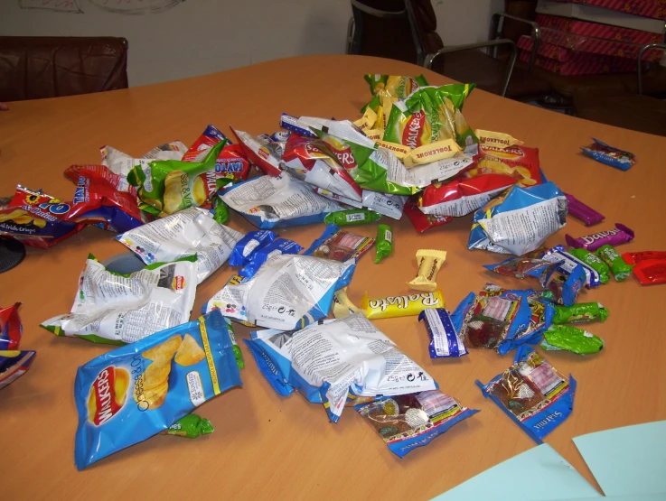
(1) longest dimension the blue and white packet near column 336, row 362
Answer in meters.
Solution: 0.173 metres.
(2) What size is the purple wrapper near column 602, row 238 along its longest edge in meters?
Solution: 0.078 metres.
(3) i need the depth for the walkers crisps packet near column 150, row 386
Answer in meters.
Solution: 0.650 metres.
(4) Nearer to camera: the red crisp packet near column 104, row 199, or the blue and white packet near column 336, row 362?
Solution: The blue and white packet.
